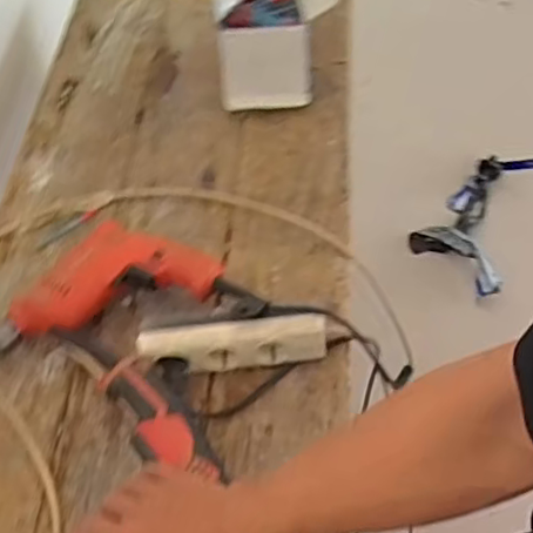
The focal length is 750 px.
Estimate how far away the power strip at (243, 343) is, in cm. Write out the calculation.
Edge pixels: (137, 354), (327, 335)
Actual span: about 19.8 cm
Span in the image = sqrt((327 - 137)^2 + (354 - 335)^2) = 191 px
Depth = focal length * actual span / span in the image = 750 * 19.8 / 191 = 77.7 cm
